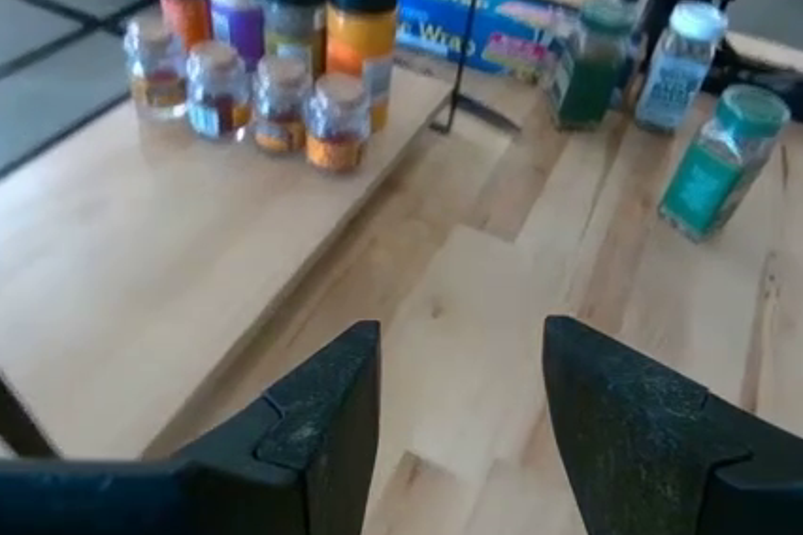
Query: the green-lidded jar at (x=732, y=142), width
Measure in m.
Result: Around 0.050 meters
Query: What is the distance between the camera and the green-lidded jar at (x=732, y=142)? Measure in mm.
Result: Around 416 millimeters
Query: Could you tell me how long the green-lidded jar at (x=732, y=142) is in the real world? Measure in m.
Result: Around 0.114 meters
